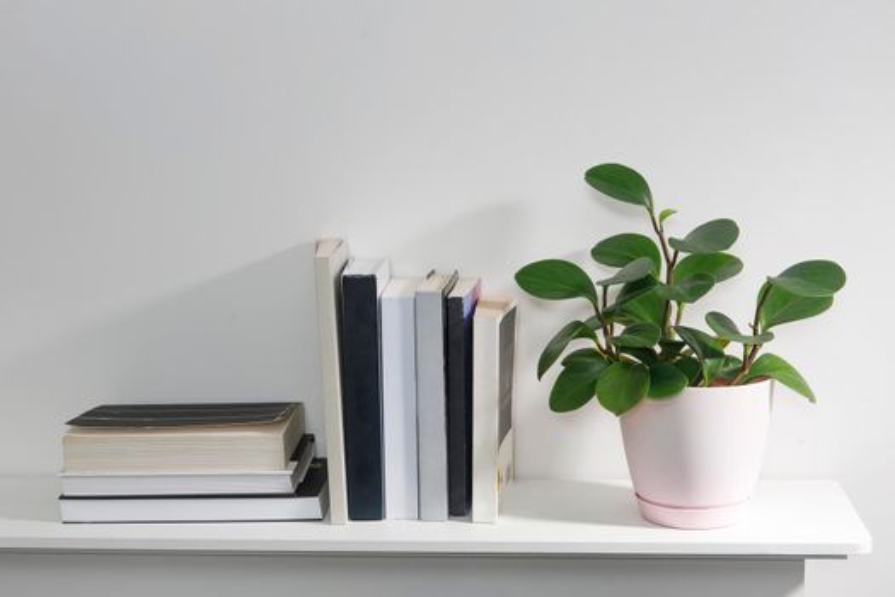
> What distance separates the book lying flat at (x=203, y=504) from the camera, in feet? Round it. Leave out the unit.
5
> What depth does the camera see the black book cover at (x=362, y=398) at, in feet? Round it. Leave out the unit.
5
> Estimate the distance from the camera to the pink plastic pot. Measure in feet. Round it. Leave out the unit.
5
> need distance the pink plastic pot at (x=698, y=454) to the upright book at (x=331, y=365)
Measure in feet. Round it. Leave out the unit.
1
